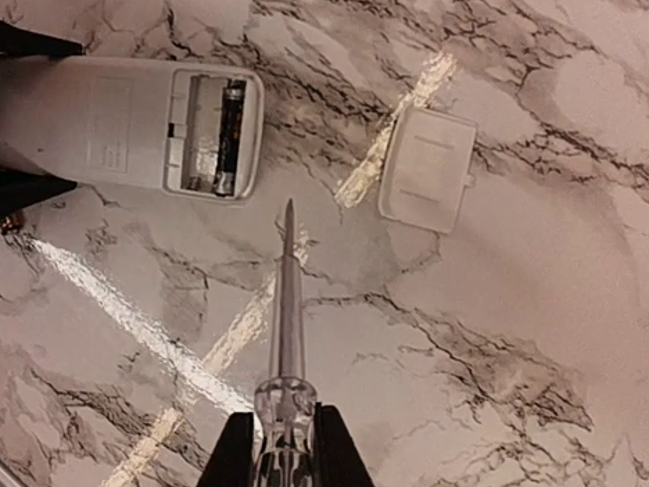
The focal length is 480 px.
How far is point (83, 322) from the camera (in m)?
0.207
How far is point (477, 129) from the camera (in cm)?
19.3
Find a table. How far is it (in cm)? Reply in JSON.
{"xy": [559, 318], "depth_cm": 18.2}
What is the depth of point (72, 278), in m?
0.209
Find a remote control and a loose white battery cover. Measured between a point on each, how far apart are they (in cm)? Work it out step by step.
Remote control: pixel (88, 120), depth: about 18.4 cm
Loose white battery cover: pixel (427, 167), depth: about 19.2 cm
Difference in the image plane: about 14.1 cm
Depth difference = 19.2 - 18.4 = 0.8 cm
Total distance = sqrt(difference in the image plane^2 + depth difference^2) = sqrt(14.1^2 + 0.8^2) = 14.1 cm
